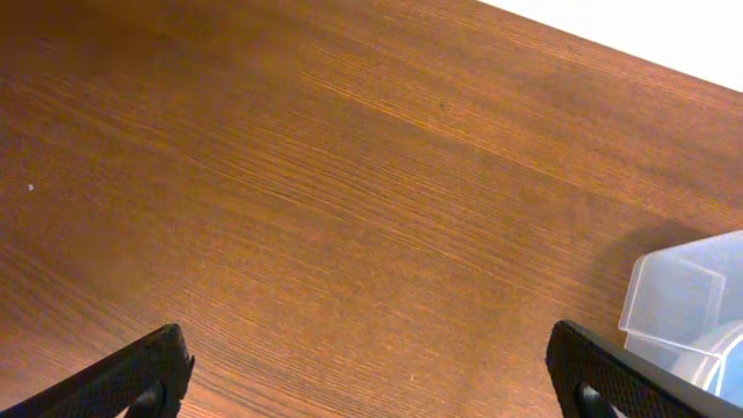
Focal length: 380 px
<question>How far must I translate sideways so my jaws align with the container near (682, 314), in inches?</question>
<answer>right: 10.1 inches</answer>
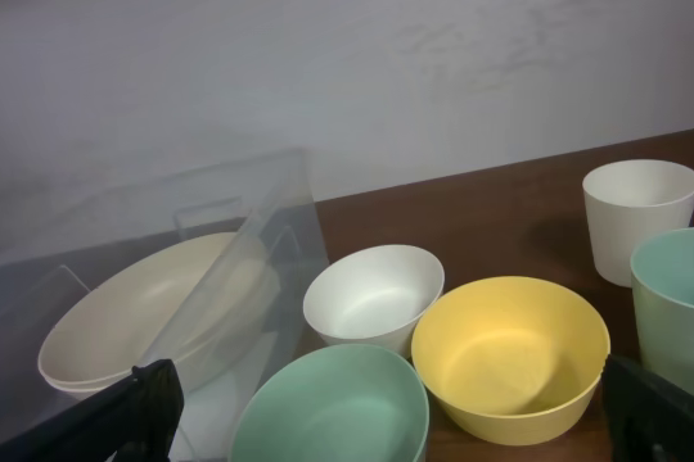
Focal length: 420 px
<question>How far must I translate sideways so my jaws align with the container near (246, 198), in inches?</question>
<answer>left: 5.7 inches</answer>
